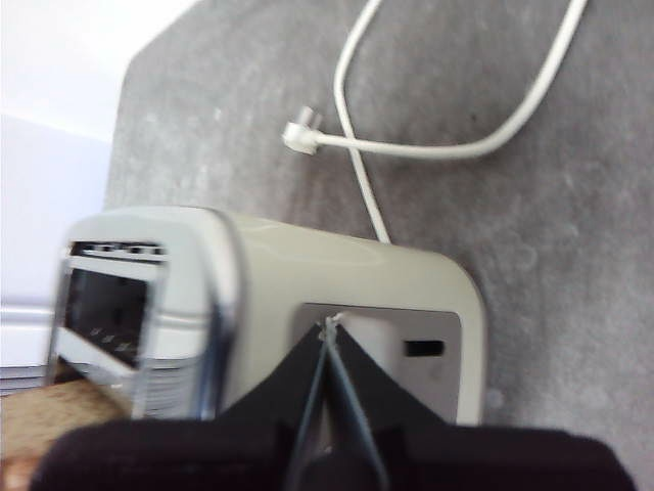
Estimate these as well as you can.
Query: Does the point at (214, 173) appear closer to the camera than the point at (365, 368) in this picture?
Result: No
Query: Does the point at (477, 374) appear closer to the camera than the point at (428, 119) in this picture?
Result: Yes
Query: Does the point at (499, 333) appear closer to the camera than the point at (328, 437) in this picture?
Result: No
Query: Please report the distance between the lens and the point at (570, 285). A rough figure will do. Reply in plain English.
Result: Maybe 24 centimetres.
